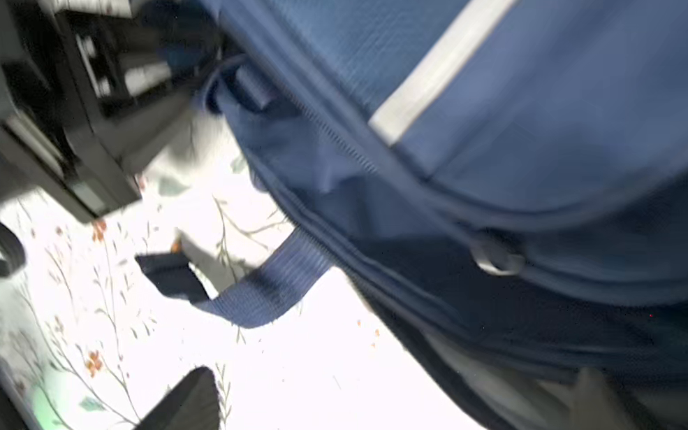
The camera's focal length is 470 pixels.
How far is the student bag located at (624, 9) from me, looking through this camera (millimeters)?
87 millimeters
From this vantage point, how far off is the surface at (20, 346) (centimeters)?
38.7 centimeters
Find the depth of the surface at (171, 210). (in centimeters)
29.4 centimeters
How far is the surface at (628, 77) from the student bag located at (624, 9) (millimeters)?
13 millimeters
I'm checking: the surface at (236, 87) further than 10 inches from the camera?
No
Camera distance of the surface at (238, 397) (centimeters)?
25.4 centimeters
